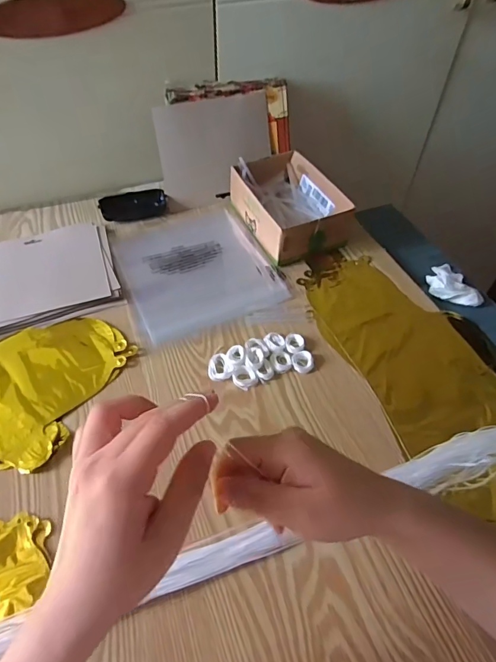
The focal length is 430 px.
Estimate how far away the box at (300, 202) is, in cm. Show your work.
Endpoints: (261, 159), (328, 250)
True span ~ 17.7 cm
Span in pixels = sqrt((328 - 261)**2 + (250 - 159)**2) = 113 px
Distance = focal length * true span / span in pixels = 430 * 17.7 / 113 = 67.4 cm
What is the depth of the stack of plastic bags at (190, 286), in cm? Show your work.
Endpoints: (126, 301), (262, 250)
True span ~ 21.5 cm
Span in pixels = sqrt((262 - 126)**2 + (301 - 250)**2) = 145 px
Distance = focal length * true span / span in pixels = 430 * 21.5 / 145 = 63.8 cm
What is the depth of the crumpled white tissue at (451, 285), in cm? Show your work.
Endpoints: (430, 269), (482, 305)
True span ~ 8.9 cm
Span in pixels = sqrt((482 - 430)**2 + (305 - 269)**2) = 63 px
Distance = focal length * true span / span in pixels = 430 * 8.9 / 63 = 60.7 cm
